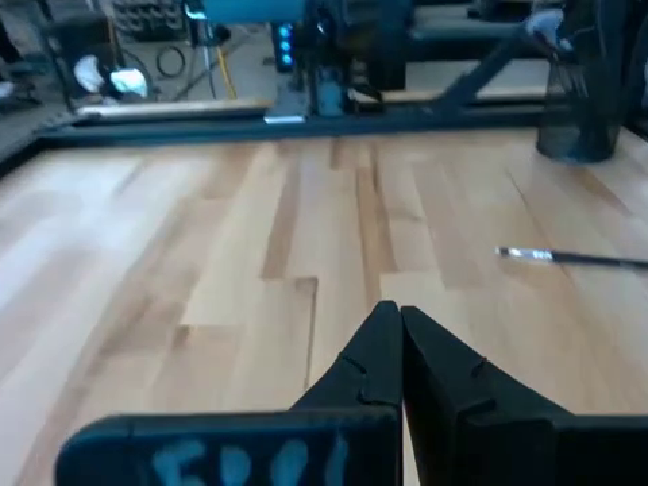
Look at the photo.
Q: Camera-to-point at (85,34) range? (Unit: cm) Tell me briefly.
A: Around 332.5 cm.
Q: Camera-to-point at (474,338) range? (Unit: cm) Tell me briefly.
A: Around 25.5 cm.
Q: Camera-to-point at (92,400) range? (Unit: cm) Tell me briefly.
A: Around 24.8 cm.
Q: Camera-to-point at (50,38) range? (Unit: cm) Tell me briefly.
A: Around 327.1 cm.
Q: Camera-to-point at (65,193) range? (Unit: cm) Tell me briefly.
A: Around 47.1 cm.
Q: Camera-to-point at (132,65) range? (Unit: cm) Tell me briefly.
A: Around 298.3 cm.
